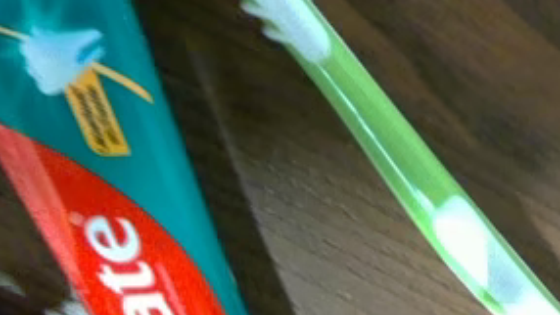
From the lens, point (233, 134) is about 102 mm away.
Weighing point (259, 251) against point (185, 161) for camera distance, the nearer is point (185, 161).
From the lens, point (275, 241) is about 110 mm away.
